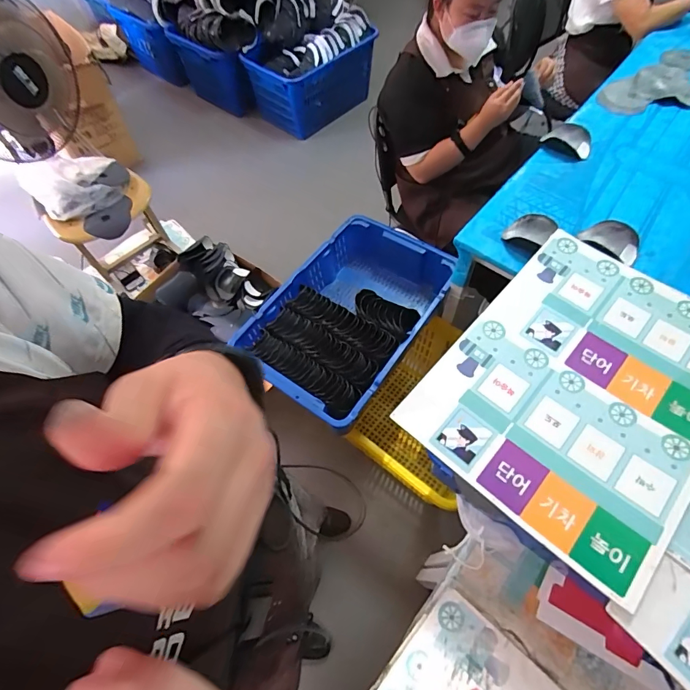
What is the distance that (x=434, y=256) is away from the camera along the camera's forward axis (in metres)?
1.303

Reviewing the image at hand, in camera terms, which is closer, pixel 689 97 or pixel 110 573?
pixel 110 573

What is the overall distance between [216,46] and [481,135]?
1887 millimetres

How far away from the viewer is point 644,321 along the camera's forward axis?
717 mm

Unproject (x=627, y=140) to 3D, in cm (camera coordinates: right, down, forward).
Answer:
(87.7, -63.7, 125.5)

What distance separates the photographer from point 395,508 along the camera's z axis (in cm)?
143.8

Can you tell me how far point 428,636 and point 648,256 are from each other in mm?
1006

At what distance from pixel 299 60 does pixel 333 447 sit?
2073 mm

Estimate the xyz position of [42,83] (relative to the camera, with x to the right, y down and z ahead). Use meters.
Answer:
(-0.818, -0.708, 1.091)

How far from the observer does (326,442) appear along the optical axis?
1.591 m

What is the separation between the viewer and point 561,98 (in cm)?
184.5

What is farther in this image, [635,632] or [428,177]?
[428,177]

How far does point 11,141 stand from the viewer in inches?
51.00

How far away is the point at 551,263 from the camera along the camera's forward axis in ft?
2.569

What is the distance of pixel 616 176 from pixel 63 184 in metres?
1.705

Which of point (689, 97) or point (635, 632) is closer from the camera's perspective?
point (635, 632)

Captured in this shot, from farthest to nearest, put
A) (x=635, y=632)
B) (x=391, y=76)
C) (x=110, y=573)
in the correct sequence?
(x=391, y=76) > (x=635, y=632) > (x=110, y=573)

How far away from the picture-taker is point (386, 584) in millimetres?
1324

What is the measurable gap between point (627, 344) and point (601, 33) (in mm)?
1694

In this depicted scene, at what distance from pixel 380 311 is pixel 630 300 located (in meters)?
0.637

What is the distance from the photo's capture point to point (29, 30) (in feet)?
3.682

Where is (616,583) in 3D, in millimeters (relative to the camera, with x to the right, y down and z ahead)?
(348, 305, 516)

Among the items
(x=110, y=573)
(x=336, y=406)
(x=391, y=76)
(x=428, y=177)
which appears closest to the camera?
(x=110, y=573)
